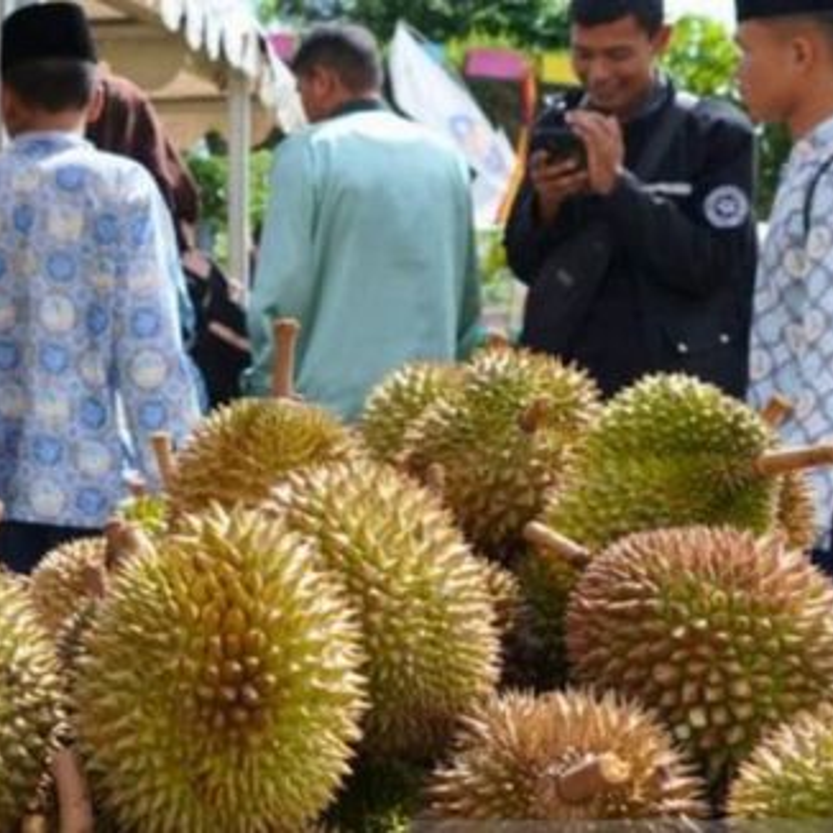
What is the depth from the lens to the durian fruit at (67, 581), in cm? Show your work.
Opposite edges: (105, 537), (37, 610)
Real span across the view ≈ 6.9 cm
Apparent span = √((105 − 37)² + (610 − 537)²) = 100 px
Focal length ≈ 3440 px
Depth = focal length × real span / apparent span = 3440 × 6.9 / 100 = 237.4 cm
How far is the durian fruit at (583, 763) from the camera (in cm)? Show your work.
Opposite edges: (429, 777), (702, 777)
Real span across the view ≈ 16.5 cm
Apparent span = 702 − 429 = 273 px
Depth = focal length × real span / apparent span = 3440 × 16.5 / 273 = 207.9 cm
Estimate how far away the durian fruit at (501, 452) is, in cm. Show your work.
Opposite edges: (586, 373), (465, 535)
Real span across the view ≈ 14.6 cm
Apparent span = √((586 − 465)² + (535 − 373)²) = 202 px
Depth = focal length × real span / apparent span = 3440 × 14.6 / 202 = 248.6 cm
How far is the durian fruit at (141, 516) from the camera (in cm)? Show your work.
Opposite edges: (117, 512), (169, 512)
Real span across the view ≈ 3.9 cm
Apparent span = 169 − 117 = 52 px
Depth = focal length × real span / apparent span = 3440 × 3.9 / 52 = 258.0 cm
